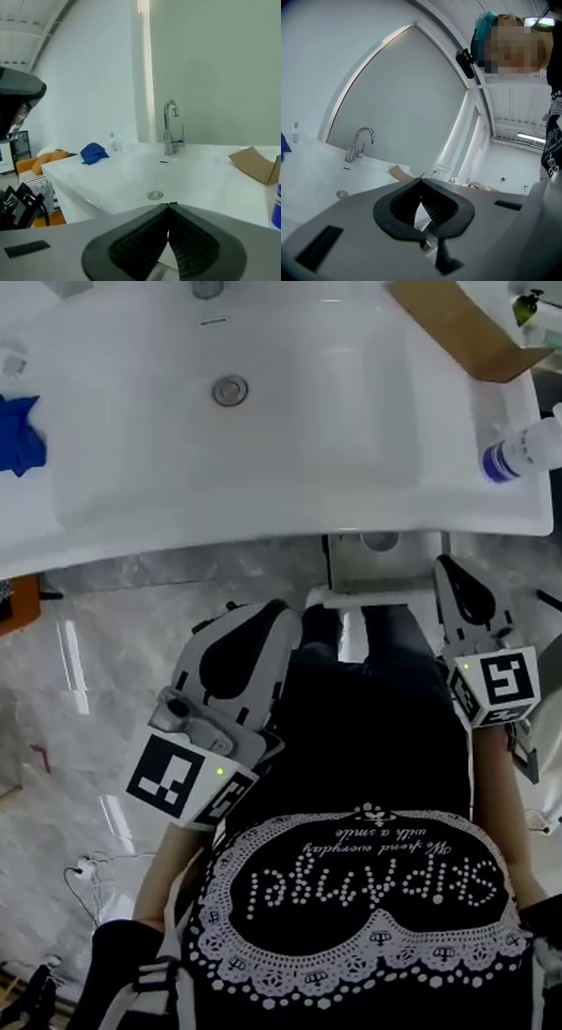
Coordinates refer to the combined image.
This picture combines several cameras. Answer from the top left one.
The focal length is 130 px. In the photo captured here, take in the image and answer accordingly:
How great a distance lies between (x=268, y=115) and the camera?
48.7cm

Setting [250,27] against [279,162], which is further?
[250,27]

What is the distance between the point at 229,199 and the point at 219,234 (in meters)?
0.26

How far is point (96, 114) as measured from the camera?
1127mm

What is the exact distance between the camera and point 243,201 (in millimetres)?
226

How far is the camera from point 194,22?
2.089 ft

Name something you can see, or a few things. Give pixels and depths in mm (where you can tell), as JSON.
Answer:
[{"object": "basin", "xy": [153, 172]}, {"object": "faucet", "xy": [168, 141], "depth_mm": 624}]

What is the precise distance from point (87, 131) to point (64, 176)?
831mm

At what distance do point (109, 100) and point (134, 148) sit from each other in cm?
42.4

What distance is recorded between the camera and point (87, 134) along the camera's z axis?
129.9 cm

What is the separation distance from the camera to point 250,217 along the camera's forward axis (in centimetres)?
17.6

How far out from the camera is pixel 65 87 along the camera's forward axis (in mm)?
1552

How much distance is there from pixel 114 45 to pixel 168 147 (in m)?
0.85

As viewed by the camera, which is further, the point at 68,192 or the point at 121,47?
the point at 121,47

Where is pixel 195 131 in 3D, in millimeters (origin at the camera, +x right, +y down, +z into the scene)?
(338, -52, 776)

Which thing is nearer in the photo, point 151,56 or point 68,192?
point 68,192

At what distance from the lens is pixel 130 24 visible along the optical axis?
2.500 feet

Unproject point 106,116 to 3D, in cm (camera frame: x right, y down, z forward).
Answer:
(-26.3, -18.1, 103.9)
